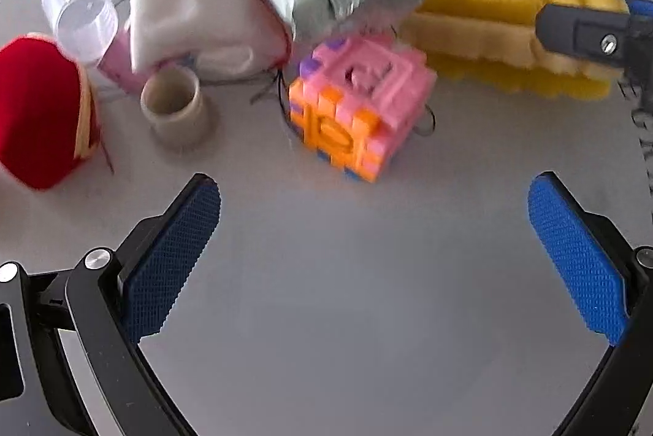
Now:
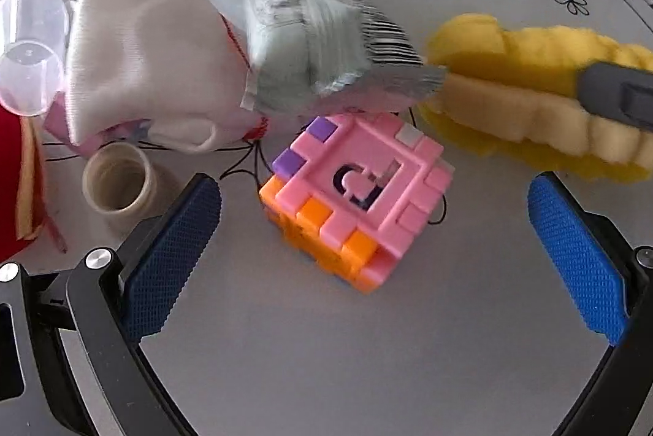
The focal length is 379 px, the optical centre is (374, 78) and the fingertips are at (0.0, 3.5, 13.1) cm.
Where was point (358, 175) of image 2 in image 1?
[363, 72]
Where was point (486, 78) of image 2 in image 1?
[450, 14]
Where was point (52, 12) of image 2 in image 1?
out of view
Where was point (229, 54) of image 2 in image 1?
[259, 3]
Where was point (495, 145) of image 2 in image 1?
[463, 70]
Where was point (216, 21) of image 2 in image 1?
out of view
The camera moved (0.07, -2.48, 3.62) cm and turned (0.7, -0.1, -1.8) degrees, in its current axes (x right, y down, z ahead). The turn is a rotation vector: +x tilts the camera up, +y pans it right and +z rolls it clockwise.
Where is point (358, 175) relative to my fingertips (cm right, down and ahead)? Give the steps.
In image 1: (363, 72)
Lens distortion: small
With the camera's turn undone = (363, 72) rotated by (-0.7, 0.1, 1.8) degrees = (364, 76)
Shift in y = 76 − 175 = -99 px
Pixels from centre = 76 − 78 = -2 px
Depth = (focal length × move down − pixels from centre × move ahead) / shift = (379 × (-2.48) − (-2) × 3.62) / (-99) = (-939.92 − (-7.24)) / (-99) = -932.68 / (-99) = 9.4 cm
Right of the camera = (x − centre x) × depth / focal length = (358 − 374) × 9.4 / 379 = -0.4 cm
Down from the camera = (y − centre y) × depth / focal length = (175 − 78) × 9.4 / 379 = 2.4 cm
From the fingertips = (right, down, depth) − fingertips = (-0.4, 2.4, 9.4) − (0.0, 3.5, 13.1) = (-0.4, -1.1, -3.7) cm
Is that point where the fingertips would close? no
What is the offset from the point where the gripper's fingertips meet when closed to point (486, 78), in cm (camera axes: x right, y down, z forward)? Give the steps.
In image 1: (450, 14)
Lens distortion: small
With the camera's turn undone = (450, 14) rotated by (-0.7, 0.1, 1.8) degrees = (452, 21)
Shift in y = 21 − 78 = -57 px
Pixels from centre = 21 − 78 = -57 px
Depth = (focal length × move down − pixels from centre × move ahead) / shift = (379 × (-2.48) − (-57) × 3.62) / (-57) = (-939.92 − (-206.34)) / (-57) = -733.58 / (-57) = 12.9 cm
Right of the camera = (x − centre x) × depth / focal length = (486 − 374) × 12.9 / 379 = 3.8 cm
Down from the camera = (y − centre y) × depth / focal length = (78 − 78) × 12.9 / 379 = 0.0 cm
From the fingertips = (right, down, depth) − fingertips = (3.8, 0.0, 12.9) − (0.0, 3.5, 13.1) = (3.8, -3.5, -0.2) cm
Is that point where the fingertips would close? no
